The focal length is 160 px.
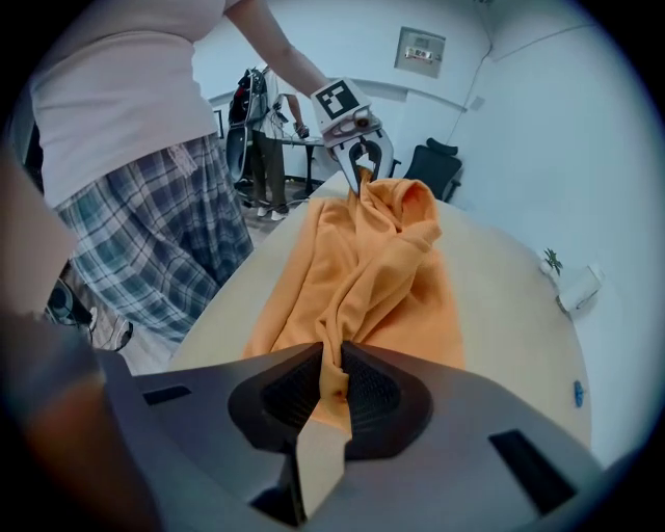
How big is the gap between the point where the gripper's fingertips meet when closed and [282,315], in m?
0.062

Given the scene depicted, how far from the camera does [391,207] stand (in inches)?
7.81

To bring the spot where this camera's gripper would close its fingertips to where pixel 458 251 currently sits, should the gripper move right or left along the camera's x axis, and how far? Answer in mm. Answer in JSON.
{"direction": "right", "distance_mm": 276}

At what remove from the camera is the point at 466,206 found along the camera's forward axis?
112.7cm

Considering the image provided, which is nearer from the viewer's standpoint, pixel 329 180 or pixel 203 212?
pixel 203 212

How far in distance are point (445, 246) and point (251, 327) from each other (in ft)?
1.206

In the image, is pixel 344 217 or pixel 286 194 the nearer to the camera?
pixel 344 217

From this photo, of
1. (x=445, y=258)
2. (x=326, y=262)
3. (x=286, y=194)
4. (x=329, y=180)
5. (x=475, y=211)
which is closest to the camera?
(x=326, y=262)

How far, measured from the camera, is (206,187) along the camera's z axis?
0.203 m

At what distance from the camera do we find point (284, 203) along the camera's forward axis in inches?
58.57

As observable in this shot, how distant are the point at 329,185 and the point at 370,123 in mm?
246

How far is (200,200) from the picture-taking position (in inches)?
8.16

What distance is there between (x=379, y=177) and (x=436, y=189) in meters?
1.570

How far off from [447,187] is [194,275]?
195.6 centimetres

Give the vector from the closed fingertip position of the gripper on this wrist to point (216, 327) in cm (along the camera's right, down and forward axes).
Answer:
(-12.4, 1.7, 4.0)

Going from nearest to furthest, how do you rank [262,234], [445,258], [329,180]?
[445,258], [329,180], [262,234]

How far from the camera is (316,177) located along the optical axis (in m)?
2.111

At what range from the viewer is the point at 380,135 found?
0.209m

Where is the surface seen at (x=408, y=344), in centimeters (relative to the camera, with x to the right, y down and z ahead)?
(7.9, 8.3, 14.6)

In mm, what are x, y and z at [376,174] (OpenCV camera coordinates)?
(70, -149, 232)

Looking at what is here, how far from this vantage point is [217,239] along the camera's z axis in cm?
27.0

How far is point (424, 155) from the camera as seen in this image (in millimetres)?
1303

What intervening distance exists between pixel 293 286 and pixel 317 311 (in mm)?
41

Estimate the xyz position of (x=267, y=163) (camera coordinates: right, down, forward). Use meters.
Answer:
(-0.555, -0.855, 1.132)

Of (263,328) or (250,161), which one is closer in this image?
(263,328)

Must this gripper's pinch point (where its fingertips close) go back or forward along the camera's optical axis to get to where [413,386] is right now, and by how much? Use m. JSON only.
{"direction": "back", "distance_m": 0.054}

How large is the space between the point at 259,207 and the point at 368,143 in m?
1.623
